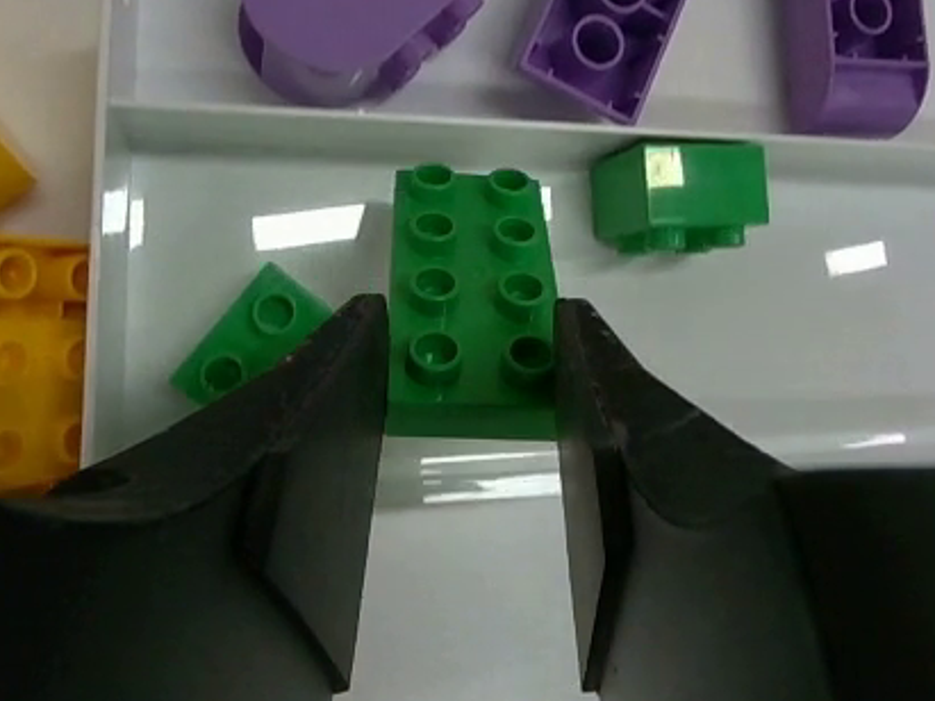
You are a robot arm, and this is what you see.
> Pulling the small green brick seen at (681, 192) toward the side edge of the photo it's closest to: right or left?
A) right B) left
A)
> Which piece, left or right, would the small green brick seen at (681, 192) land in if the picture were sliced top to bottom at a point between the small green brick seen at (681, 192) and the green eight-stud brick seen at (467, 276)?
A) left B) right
B)
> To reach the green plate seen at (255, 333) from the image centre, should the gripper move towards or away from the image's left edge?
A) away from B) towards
B)
